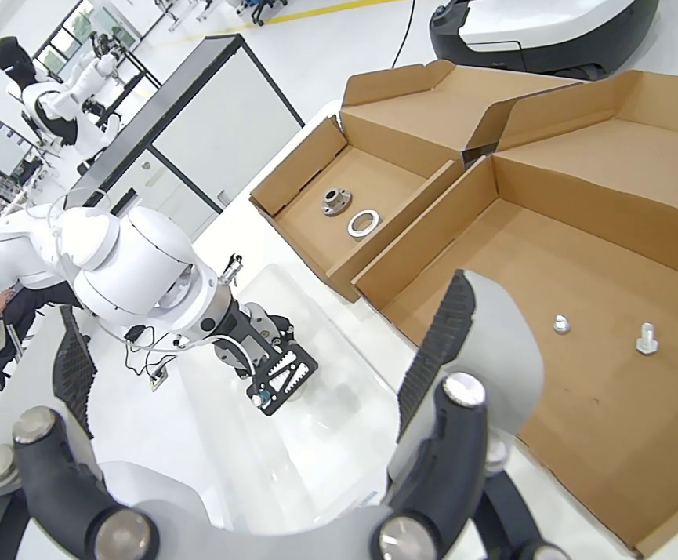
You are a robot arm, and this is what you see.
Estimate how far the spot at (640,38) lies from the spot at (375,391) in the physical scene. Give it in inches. 64.6 in
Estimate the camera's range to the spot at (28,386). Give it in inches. 3.0 in
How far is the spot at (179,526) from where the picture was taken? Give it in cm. 5.6 cm
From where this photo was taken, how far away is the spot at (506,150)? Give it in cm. 45.7 cm
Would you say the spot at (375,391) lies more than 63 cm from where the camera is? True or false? false
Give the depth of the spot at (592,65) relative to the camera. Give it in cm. 133.8 cm
